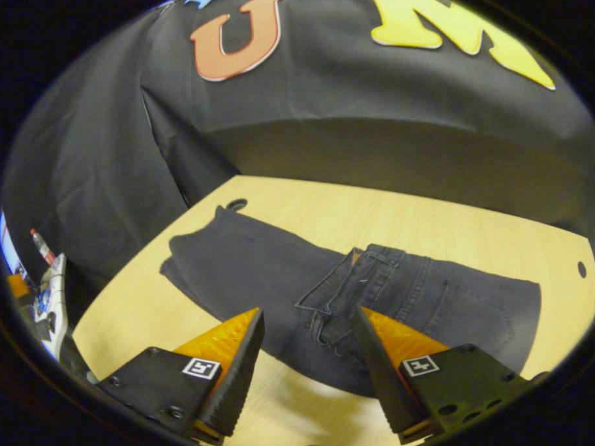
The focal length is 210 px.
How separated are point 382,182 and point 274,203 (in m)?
0.242

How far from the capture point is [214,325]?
23.6cm

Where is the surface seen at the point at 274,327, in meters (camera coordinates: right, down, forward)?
(-0.027, 0.133, 0.210)

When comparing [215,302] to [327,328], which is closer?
[327,328]

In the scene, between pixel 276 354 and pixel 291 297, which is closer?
pixel 276 354

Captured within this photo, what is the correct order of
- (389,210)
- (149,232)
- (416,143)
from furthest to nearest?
(149,232)
(389,210)
(416,143)

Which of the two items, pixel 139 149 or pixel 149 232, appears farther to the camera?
pixel 149 232

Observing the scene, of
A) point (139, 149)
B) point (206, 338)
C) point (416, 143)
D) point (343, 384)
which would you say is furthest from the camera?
point (139, 149)

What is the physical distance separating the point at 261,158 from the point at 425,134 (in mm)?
393

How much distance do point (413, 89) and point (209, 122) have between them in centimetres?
48.8

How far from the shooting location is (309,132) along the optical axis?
38.4 cm

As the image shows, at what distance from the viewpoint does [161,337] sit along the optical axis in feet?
0.728

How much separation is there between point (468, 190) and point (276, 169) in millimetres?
458

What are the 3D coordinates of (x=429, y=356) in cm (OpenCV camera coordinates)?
(5.7, 6.6, 5.9)

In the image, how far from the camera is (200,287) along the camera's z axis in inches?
10.79

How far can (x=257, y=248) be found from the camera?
32.2cm

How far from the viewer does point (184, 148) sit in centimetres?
56.3

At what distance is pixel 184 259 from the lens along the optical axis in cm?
32.6

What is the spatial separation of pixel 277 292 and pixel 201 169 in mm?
570

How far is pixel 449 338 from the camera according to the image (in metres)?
0.139

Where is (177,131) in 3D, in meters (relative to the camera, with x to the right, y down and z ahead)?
(-0.375, -0.322, 0.514)

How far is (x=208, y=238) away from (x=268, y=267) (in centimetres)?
15.4

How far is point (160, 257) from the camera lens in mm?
380
